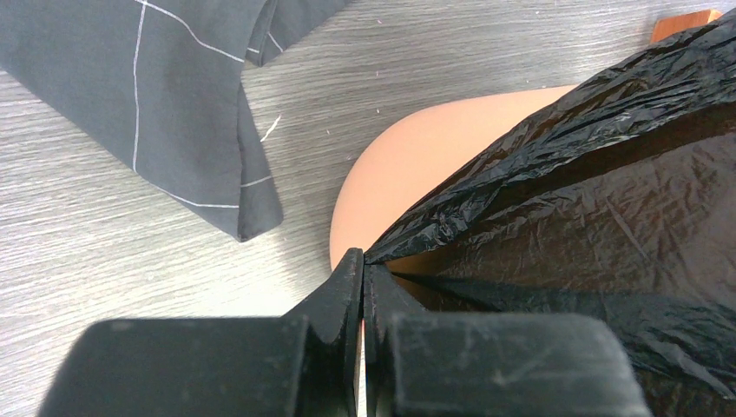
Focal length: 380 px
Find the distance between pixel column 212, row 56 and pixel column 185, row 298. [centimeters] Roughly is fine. ~16cm
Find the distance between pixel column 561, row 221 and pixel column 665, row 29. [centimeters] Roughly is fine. ~39cm
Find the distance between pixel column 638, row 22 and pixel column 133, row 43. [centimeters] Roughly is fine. ~45cm
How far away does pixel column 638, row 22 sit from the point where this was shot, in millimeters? ~380mm
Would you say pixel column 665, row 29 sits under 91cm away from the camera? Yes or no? yes
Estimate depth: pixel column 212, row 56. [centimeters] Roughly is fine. ~23cm
